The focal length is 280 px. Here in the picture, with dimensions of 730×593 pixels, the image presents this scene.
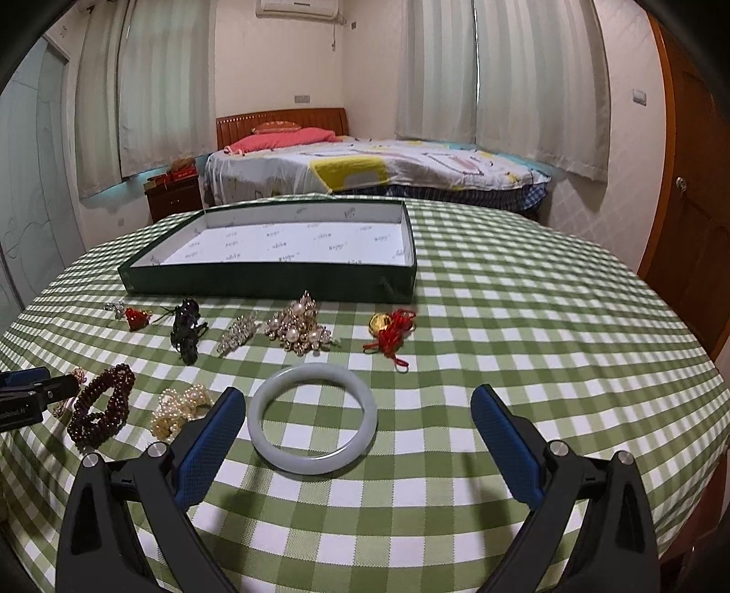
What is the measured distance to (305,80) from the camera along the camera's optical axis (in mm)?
2058

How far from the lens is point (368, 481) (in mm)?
111

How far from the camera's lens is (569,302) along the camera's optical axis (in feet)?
0.742

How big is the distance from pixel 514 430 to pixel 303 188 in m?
0.666

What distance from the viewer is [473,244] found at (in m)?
0.332

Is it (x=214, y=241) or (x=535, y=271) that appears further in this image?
(x=214, y=241)

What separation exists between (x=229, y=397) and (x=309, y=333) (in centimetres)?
9.5

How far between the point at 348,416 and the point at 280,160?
2.568ft

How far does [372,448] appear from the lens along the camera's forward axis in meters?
0.125

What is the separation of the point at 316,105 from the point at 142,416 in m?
3.090

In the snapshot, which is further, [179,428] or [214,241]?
[214,241]

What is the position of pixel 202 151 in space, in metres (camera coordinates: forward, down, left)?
(1.832, -1.378, 1.317)

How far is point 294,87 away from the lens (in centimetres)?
204.7

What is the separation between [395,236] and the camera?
34.2 cm

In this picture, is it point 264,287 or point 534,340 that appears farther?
point 264,287

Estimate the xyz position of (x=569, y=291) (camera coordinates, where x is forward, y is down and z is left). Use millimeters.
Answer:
(243, -24, -236)

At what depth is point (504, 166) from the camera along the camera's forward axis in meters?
1.127
